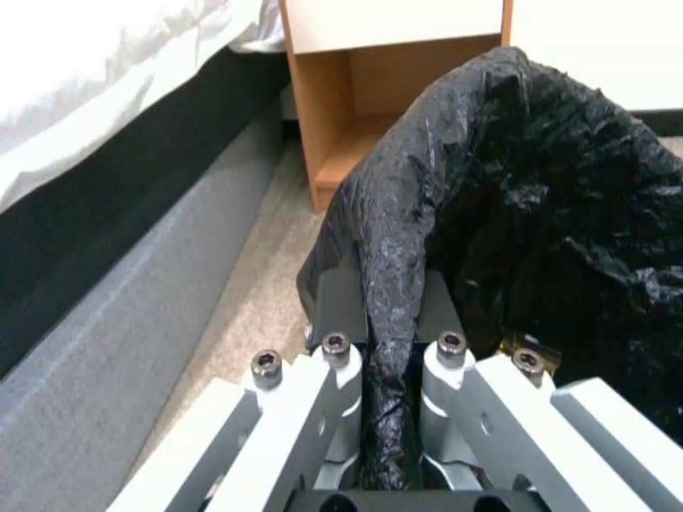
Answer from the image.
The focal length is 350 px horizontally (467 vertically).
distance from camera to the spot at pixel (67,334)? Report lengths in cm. The camera is 40.3cm from the spot at pixel (67,334).
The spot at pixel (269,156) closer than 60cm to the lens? nope
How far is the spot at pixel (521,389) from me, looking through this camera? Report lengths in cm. 7.9cm from the camera.
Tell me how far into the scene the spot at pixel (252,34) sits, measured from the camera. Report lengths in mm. Approximately 618mm.
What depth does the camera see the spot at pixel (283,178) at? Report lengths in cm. Close to 95.9cm.
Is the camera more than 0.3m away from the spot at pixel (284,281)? yep
